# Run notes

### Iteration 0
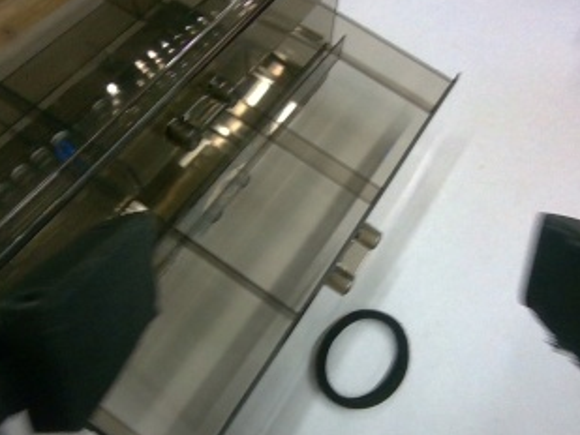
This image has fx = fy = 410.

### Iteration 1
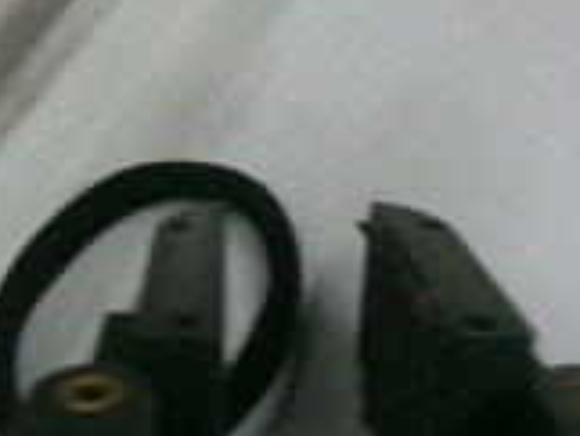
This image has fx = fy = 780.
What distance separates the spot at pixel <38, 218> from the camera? around 12.6 centimeters
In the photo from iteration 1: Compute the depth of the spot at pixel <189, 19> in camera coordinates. around 14.3 centimeters
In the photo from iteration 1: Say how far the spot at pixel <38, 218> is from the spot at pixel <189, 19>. around 4.6 centimeters
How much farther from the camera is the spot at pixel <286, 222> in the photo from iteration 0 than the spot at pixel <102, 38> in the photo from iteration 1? 9.4 centimeters
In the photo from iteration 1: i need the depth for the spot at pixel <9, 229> around 12.6 centimeters
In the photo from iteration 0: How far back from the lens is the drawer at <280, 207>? around 24.1 centimeters
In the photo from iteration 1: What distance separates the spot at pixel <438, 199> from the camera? around 12.4 centimeters
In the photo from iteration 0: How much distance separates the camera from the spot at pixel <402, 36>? around 30.2 centimeters
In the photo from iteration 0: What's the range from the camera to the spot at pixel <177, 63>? around 14.9 centimeters
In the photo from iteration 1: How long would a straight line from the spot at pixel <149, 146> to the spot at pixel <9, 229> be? around 2.7 centimeters
